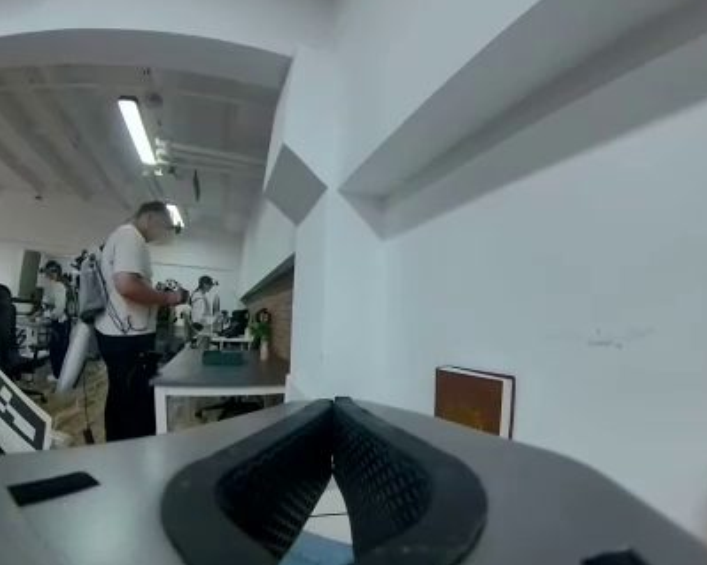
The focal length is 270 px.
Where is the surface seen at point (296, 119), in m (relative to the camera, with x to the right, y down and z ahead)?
(-0.181, -0.533, 0.775)

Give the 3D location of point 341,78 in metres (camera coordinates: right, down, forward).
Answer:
(-0.036, -0.755, 0.840)

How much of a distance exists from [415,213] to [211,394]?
3.893 feet

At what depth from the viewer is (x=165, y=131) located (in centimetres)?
245.0

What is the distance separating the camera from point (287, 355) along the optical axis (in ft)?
6.260

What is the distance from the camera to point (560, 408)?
0.344 m

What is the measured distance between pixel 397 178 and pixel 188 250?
555.9 centimetres

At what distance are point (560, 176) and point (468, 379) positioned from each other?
0.382 m

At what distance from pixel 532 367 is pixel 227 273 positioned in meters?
5.774

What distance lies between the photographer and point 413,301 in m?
0.686

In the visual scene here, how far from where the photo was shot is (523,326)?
1.383ft

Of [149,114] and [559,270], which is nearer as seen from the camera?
[559,270]

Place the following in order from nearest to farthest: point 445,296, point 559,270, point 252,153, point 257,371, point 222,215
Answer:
point 559,270 → point 445,296 → point 257,371 → point 252,153 → point 222,215

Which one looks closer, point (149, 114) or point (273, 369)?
point (273, 369)

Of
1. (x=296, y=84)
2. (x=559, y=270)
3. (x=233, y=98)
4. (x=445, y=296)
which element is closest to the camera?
(x=559, y=270)

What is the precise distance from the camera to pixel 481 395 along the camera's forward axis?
1.409ft

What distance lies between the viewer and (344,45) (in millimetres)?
839

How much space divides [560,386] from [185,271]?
5969 mm

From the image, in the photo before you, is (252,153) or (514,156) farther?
(252,153)

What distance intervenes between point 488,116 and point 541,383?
0.507m

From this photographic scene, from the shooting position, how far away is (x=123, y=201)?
4.356 metres

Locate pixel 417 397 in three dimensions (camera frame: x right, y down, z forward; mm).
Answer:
(159, 286, 637)

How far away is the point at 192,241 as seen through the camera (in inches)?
197.35
